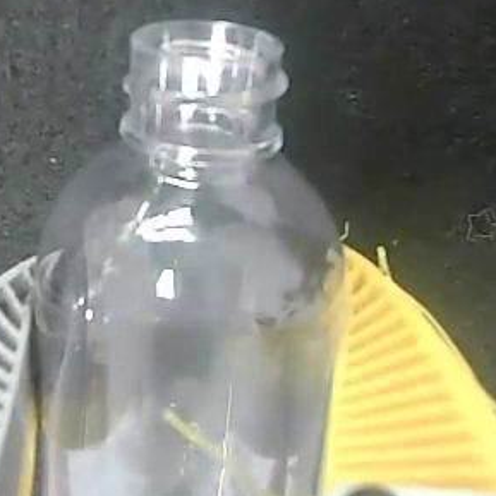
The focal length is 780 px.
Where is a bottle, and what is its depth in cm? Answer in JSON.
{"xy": [191, 309], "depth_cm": 10.0}
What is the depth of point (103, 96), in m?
0.13
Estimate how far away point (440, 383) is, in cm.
9.8
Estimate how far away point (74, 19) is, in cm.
12.9
